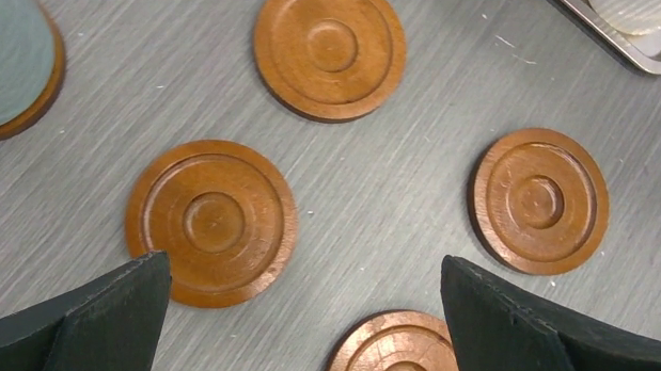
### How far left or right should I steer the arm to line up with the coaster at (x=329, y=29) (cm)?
1.5 centimetres right

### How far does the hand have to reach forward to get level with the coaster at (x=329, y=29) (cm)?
23.0 centimetres

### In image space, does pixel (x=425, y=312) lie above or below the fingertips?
below

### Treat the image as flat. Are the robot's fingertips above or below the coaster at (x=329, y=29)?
below

